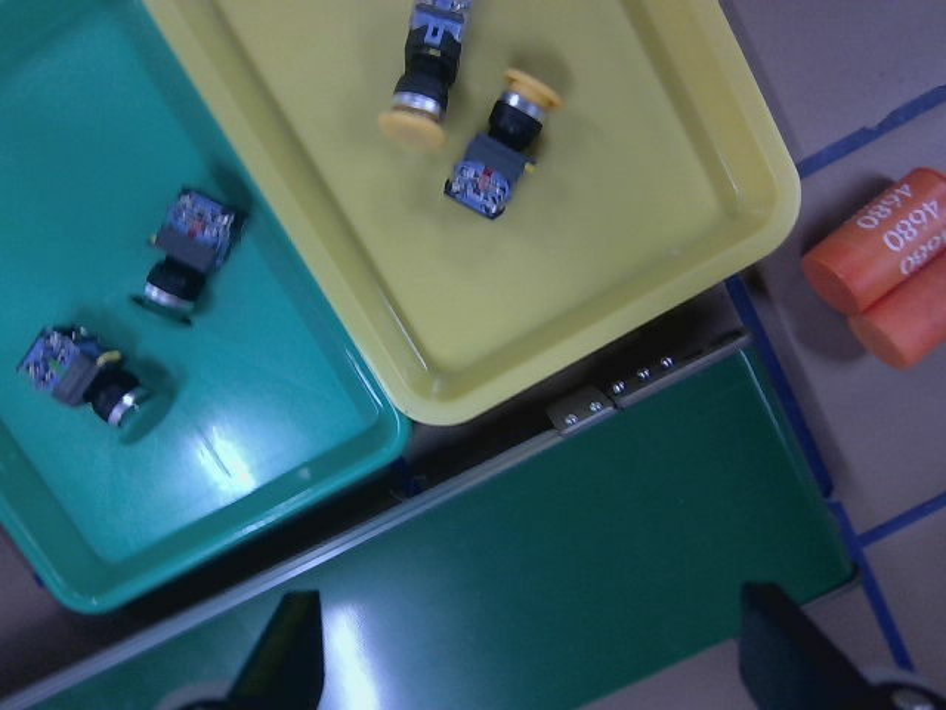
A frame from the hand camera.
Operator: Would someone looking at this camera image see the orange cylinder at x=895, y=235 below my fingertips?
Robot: No.
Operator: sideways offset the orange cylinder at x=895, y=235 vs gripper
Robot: Roughly 226 mm to the right for the orange cylinder at x=895, y=235.
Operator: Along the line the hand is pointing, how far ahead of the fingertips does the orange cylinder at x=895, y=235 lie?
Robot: About 244 mm, forward only.
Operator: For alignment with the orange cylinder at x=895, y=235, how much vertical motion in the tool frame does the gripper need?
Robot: Move 99 mm up.
